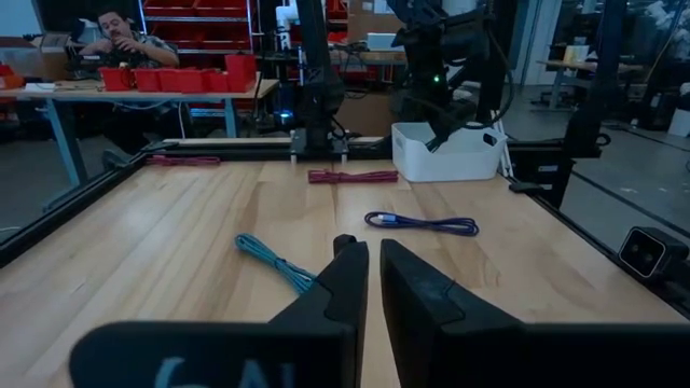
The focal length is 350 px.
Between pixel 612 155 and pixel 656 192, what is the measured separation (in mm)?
997

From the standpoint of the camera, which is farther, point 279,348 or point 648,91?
point 648,91

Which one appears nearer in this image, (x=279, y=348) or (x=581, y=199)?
(x=279, y=348)

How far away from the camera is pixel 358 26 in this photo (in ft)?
8.197

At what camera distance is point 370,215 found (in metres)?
0.517

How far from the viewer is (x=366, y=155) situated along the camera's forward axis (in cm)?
76.7

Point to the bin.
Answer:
(447, 151)

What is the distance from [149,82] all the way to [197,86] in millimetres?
297

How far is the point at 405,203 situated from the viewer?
0.571m

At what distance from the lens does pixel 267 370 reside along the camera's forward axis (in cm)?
3.5

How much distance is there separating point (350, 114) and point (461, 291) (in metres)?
2.229

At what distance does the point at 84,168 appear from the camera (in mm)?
2668

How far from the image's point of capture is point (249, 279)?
1.258 ft

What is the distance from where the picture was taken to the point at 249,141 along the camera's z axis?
849 mm

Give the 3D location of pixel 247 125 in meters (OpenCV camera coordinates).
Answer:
(-0.742, -0.530, 2.582)

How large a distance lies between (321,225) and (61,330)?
0.301m

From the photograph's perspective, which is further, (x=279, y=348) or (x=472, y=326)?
(x=472, y=326)

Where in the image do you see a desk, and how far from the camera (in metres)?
(151, 95), 2.011 metres

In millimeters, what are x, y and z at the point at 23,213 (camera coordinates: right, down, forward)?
(-2076, 108, 2209)
